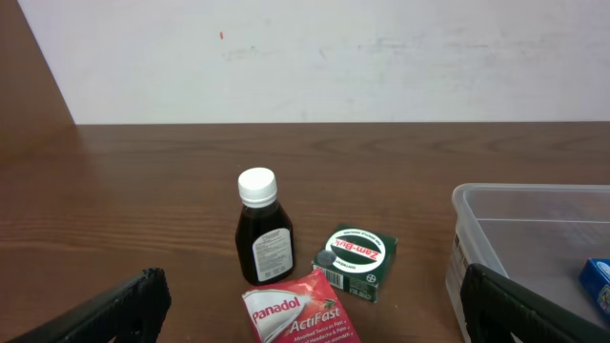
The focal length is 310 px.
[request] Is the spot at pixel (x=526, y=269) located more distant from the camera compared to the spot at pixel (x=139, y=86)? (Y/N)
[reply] N
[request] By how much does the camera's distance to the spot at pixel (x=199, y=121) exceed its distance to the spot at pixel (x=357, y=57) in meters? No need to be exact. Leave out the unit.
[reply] 0.09
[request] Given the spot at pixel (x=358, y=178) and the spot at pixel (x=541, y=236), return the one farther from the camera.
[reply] spot at pixel (x=358, y=178)
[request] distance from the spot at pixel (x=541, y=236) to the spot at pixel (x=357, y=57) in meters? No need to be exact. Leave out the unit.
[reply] 0.40
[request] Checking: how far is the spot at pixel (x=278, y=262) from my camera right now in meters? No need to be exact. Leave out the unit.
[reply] 0.28
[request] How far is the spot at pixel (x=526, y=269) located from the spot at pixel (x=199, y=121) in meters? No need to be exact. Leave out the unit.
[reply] 0.58
